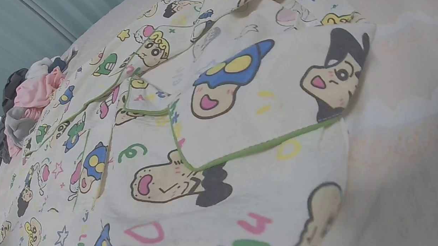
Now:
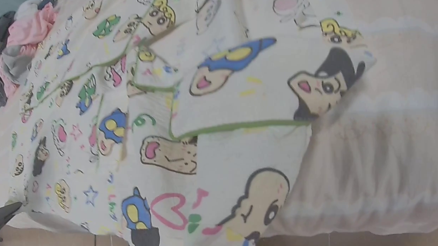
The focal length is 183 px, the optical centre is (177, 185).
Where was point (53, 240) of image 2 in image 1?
out of view
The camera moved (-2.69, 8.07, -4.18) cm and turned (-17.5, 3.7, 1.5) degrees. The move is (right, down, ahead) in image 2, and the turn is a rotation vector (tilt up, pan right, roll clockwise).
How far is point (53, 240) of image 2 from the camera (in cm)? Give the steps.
Match in image 1: out of view, so can't triangulate
Depth by eye: about 99.9 cm
